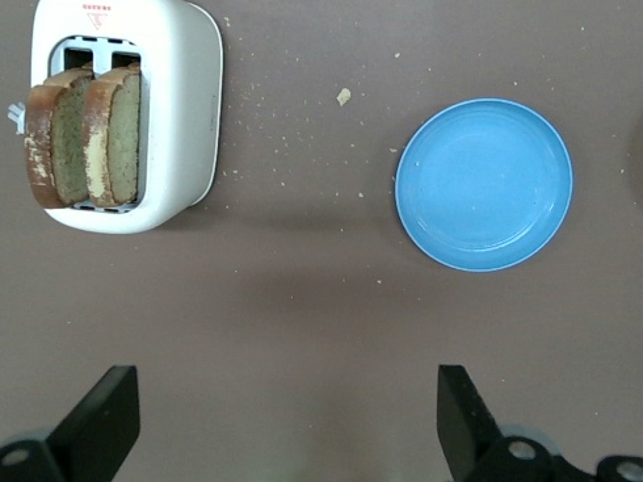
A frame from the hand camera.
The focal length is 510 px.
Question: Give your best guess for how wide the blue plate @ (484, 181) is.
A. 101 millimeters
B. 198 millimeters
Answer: B

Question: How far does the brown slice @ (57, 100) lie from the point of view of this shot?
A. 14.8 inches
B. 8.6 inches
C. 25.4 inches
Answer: A

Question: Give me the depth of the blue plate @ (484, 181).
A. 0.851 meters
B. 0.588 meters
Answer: B

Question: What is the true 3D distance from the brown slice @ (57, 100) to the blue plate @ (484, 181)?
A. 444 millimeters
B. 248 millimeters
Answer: A

